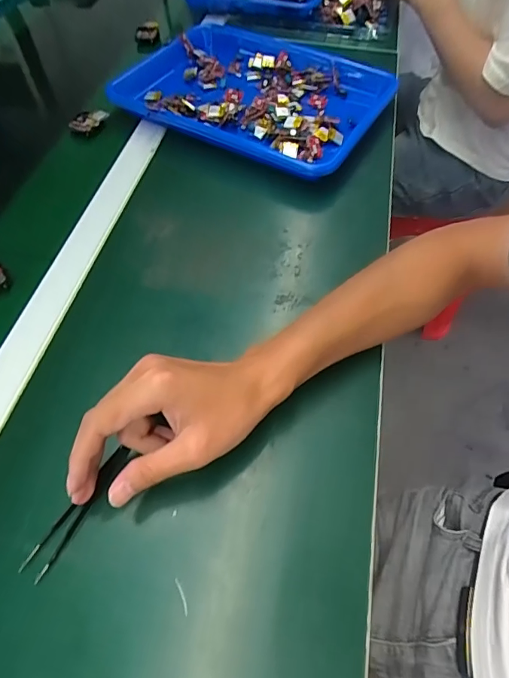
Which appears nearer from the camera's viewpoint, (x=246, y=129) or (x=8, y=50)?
(x=246, y=129)

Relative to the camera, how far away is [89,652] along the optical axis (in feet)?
0.88

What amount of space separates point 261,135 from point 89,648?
538 mm

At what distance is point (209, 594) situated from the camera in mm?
287

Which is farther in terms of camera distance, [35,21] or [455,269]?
[35,21]

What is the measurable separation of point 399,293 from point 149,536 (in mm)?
273

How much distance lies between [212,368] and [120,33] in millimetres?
1247

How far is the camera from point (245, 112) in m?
0.56

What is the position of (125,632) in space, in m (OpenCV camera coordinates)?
(-0.082, 0.187, 0.275)

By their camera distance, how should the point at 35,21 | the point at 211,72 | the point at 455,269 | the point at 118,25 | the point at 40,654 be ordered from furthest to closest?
the point at 35,21
the point at 118,25
the point at 211,72
the point at 455,269
the point at 40,654

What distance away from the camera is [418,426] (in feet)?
4.04

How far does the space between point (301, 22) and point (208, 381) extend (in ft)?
2.34

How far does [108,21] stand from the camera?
3.734 feet

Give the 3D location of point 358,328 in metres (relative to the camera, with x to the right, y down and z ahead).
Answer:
(0.085, -0.008, 0.348)

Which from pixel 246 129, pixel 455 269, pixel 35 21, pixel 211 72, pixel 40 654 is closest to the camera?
pixel 40 654

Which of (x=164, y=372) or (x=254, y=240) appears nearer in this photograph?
(x=164, y=372)

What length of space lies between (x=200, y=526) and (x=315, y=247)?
0.963 ft

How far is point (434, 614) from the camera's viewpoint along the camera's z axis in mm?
413

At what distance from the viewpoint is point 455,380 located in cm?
119.2

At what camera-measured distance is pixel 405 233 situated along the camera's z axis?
1006mm

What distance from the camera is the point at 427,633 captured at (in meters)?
0.41

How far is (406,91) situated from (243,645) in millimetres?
1060

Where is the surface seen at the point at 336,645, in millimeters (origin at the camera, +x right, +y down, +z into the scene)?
(53, 197, 276)
